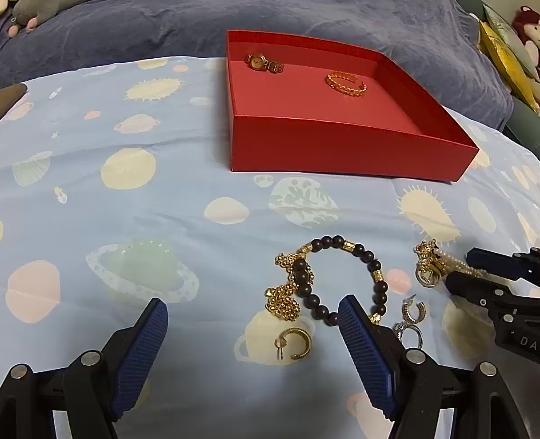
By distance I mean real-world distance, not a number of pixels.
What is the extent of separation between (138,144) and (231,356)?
0.587 ft

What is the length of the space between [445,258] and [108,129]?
1.024 ft

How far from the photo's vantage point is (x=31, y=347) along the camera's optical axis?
10.0 centimetres

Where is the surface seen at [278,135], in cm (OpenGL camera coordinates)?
(0.6, 5.7, -18.1)

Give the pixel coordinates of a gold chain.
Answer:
(285, 295)

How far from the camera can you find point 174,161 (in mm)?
200

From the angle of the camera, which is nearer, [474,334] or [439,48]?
[474,334]

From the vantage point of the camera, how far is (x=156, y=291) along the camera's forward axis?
5.48 inches

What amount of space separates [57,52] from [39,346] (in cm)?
90.5

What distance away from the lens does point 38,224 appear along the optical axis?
0.15 metres

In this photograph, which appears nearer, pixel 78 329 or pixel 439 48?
pixel 78 329

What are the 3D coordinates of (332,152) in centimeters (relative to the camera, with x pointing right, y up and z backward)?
(4.7, 5.0, -19.9)

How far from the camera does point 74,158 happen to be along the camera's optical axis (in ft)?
0.61

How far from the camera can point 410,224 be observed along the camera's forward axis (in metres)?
0.20

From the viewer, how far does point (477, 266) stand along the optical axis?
18.3 centimetres

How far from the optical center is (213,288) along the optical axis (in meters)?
0.15

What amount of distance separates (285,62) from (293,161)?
9.24 inches

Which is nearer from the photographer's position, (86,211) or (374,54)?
(86,211)
